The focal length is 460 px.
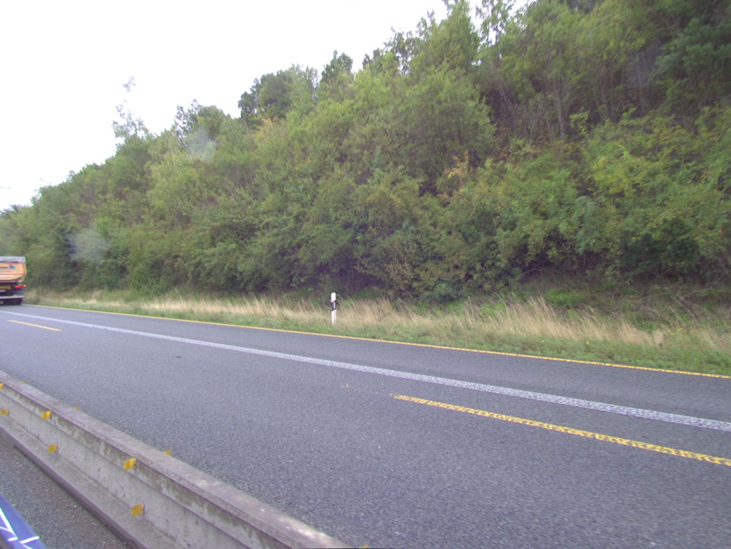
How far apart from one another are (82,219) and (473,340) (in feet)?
143

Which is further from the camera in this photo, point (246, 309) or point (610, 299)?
point (246, 309)

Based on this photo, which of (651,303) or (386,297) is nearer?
(651,303)

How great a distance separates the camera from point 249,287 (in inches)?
791

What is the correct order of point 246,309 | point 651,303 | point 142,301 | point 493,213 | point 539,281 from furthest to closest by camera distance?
1. point 142,301
2. point 246,309
3. point 493,213
4. point 539,281
5. point 651,303

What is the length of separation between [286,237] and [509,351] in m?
11.1

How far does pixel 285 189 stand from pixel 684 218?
47.1ft

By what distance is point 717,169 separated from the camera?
10315mm

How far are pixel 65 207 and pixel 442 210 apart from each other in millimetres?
50683

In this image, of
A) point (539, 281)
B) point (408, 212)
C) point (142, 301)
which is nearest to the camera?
point (539, 281)

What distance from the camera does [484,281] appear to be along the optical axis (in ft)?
43.2

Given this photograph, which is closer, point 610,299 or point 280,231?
point 610,299

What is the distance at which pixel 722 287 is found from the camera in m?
10.0

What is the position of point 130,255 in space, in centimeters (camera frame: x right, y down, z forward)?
(-1428, -109, 2735)

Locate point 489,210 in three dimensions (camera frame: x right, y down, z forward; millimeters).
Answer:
(3471, -1749, 12888)

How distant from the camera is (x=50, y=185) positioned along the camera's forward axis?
4957 centimetres

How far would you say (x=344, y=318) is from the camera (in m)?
13.9

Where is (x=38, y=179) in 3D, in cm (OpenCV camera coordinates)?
(-3634, -1024, 4968)

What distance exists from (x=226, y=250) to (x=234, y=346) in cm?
1102

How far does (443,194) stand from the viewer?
1783cm

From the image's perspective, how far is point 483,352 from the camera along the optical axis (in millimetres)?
8731

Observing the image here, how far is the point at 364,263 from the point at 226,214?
30.8 ft

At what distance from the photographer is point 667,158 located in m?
11.7
